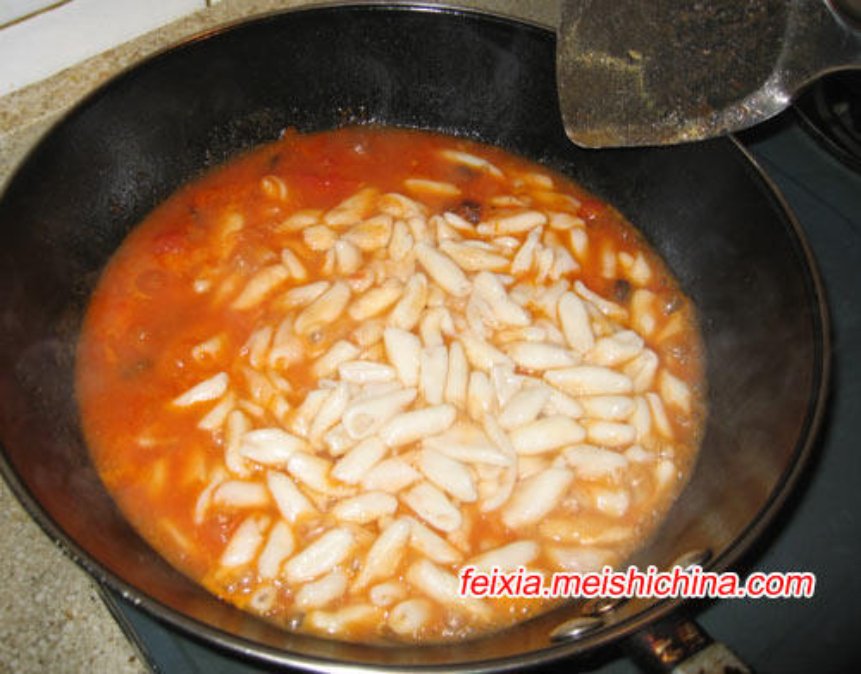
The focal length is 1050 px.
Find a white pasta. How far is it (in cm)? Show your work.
Position in the image: (589, 380)
Opposite edges: (545, 378), (632, 383)
Apparent span = √((632 − 545)² + (383 − 378)²) = 87 px
Physical span ≈ 3.4 cm
Depth = focal length × physical span ÷ apparent span = 1050 × 3.4 ÷ 87 = 41.0 cm
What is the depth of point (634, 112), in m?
0.398
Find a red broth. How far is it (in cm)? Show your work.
Position in the image: (408, 340)
Opposite edges: (78, 376), (703, 386)
Apparent span = √((703 − 78)² + (386 − 376)²) = 625 px
Physical span ≈ 24.2 cm
Depth = focal length × physical span ÷ apparent span = 1050 × 24.2 ÷ 625 = 40.7 cm
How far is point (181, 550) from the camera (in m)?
0.370
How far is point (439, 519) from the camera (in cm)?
37.1
